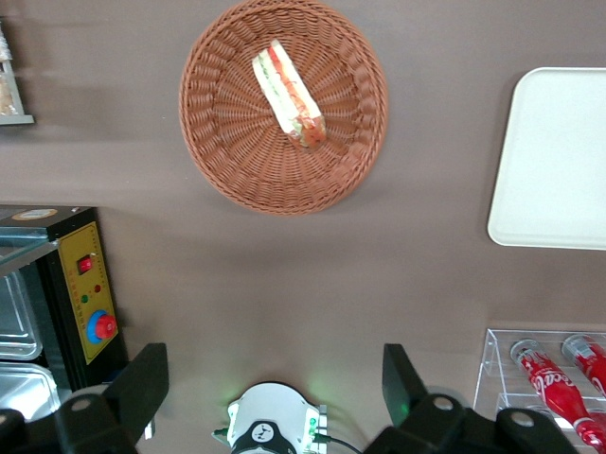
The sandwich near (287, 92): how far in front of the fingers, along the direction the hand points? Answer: 0.330 m
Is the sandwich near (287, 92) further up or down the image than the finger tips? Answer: up
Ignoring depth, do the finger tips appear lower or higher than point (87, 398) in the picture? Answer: higher
